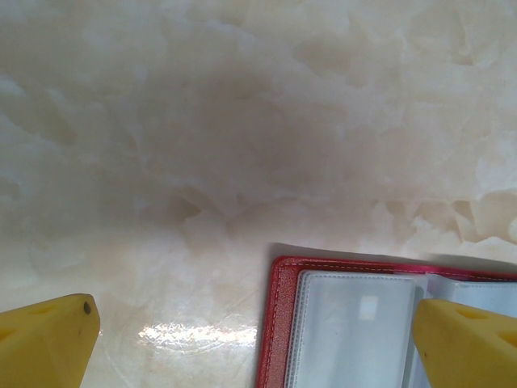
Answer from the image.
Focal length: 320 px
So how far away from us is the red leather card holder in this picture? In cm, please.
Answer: Estimated at 14 cm.
